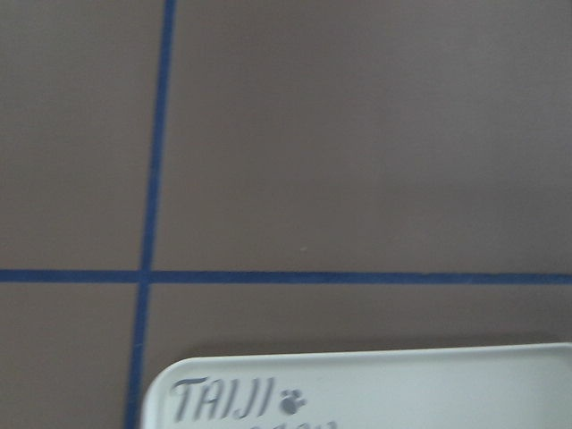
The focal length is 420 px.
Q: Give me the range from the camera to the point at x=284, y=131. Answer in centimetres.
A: 36.5
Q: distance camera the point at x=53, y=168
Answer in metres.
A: 0.337
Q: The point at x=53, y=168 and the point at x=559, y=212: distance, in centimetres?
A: 44.8
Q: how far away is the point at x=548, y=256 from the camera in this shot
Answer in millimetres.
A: 379
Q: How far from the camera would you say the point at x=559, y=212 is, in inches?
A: 15.2
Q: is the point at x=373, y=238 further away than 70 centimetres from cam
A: no
